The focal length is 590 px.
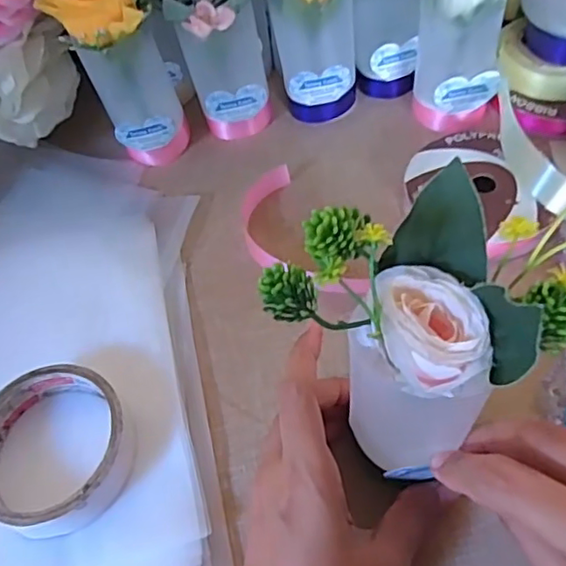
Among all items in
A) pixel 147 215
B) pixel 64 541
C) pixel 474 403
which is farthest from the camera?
pixel 147 215

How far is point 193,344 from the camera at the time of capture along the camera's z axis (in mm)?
360

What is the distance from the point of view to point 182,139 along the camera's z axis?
0.461m

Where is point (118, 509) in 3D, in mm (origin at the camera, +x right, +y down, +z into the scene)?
(-86, 118, 306)

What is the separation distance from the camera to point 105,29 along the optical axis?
1.167 feet

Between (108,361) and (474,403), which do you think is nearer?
(474,403)

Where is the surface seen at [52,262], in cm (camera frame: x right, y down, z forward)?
(-16.1, -1.5, 40.0)

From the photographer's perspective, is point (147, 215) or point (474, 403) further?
point (147, 215)

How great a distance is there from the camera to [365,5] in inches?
16.70

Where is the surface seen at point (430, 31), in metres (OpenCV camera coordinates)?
(0.097, -0.168, 0.395)

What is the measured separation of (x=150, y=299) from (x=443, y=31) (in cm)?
26.1

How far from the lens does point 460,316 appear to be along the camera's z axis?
0.701 feet

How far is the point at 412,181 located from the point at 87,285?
22.7 cm

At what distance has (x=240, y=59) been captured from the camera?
0.433m

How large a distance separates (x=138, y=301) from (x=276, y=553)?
187mm

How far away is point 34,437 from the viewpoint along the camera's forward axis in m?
0.336

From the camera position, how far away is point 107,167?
0.460 meters

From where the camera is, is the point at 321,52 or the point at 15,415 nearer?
the point at 15,415

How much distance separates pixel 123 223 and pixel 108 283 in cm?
5.4

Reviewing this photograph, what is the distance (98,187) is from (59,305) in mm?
110

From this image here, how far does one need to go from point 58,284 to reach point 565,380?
1.015 feet

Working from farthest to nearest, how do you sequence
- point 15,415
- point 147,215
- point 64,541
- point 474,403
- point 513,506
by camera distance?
point 147,215
point 15,415
point 64,541
point 474,403
point 513,506

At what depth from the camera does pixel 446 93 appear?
41.3cm
